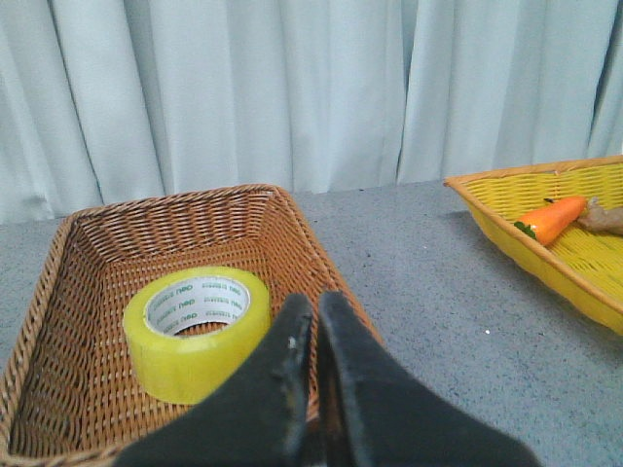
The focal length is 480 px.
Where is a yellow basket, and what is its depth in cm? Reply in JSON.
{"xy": [502, 190], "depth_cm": 60.1}
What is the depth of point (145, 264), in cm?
52.2
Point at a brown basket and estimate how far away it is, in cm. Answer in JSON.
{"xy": [74, 404], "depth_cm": 34.6}
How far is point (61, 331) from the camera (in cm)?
38.2
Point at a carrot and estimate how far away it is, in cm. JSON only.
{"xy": [543, 223], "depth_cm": 52.7}
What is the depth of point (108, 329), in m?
0.429
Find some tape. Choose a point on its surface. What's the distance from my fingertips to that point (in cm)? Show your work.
Where the fingertips would meet: at (310, 350), depth ~ 11.6 cm
Tape: at (178, 369), depth ~ 32.7 cm
Ahead = object depth - fingertip depth = 32.7 - 11.6 = 21.1 cm
Right of the fingertips ~ -9.0 cm
Down from the fingertips ~ 7.2 cm
Distance = sqrt(ahead**2 + right**2 + down**2) = sqrt(21.1**2 + (-9.0)**2 + 7.2**2) = 24.0 cm
